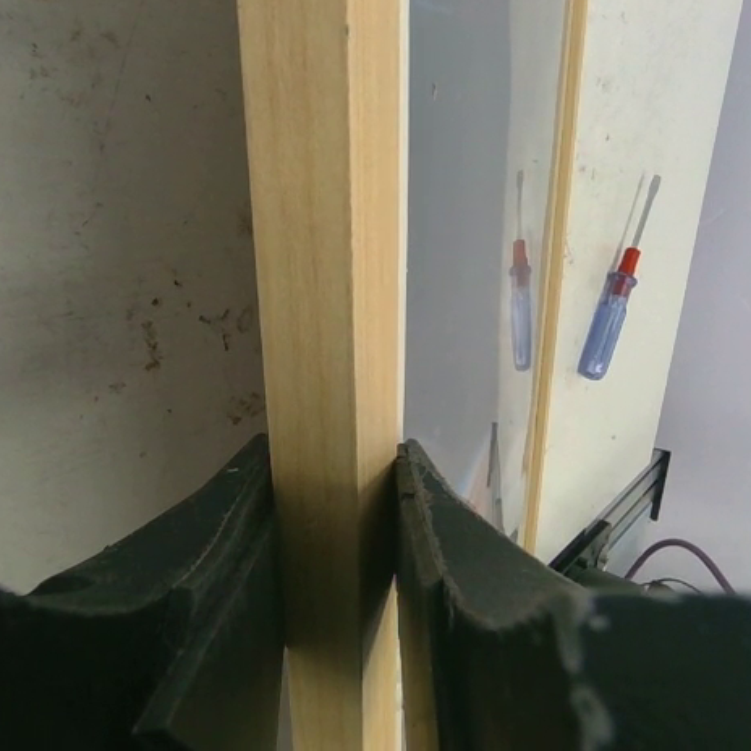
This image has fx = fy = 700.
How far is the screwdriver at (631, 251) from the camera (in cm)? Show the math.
Real size: about 16.7 cm
Endpoints: (589, 377), (657, 175)
Apparent size = sqrt((657 - 589)^2 + (377 - 175)^2) = 213 px
Depth = focal length * real size / apparent size = 700 * 16.7 / 213 = 54.9 cm
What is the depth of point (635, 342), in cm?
62.9
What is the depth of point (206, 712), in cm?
7.2
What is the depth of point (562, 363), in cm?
49.0
